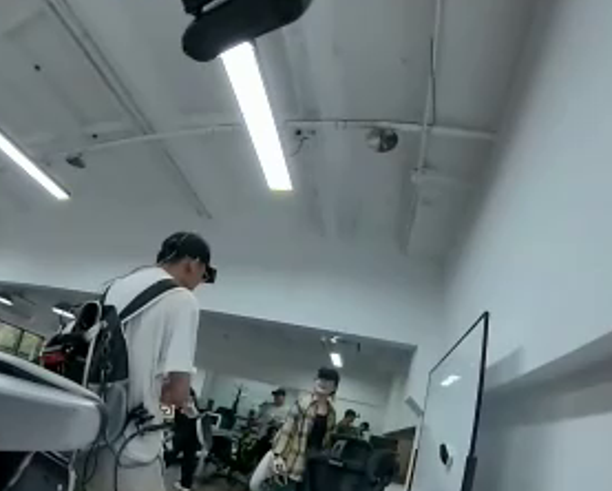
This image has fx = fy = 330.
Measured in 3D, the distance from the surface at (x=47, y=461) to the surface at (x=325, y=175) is 280 centimetres.
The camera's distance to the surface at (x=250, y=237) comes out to 403 centimetres.
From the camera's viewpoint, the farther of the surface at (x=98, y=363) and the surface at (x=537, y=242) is the surface at (x=537, y=242).
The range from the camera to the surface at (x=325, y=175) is 303 centimetres.
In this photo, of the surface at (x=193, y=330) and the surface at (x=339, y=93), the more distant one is the surface at (x=339, y=93).
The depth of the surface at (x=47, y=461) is 66 centimetres.
